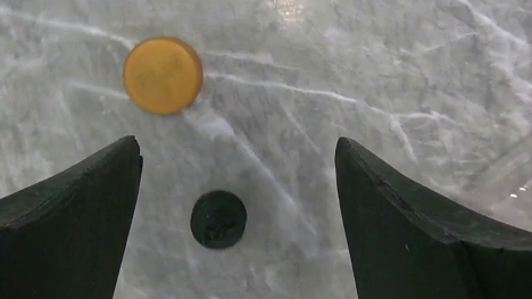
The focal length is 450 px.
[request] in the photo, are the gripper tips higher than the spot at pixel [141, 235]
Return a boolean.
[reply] True.
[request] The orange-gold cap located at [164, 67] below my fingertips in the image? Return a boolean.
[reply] False.
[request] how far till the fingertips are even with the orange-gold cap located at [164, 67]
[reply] Roughly 0.073 metres ahead of the tips.
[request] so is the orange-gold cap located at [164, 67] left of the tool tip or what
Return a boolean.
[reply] True
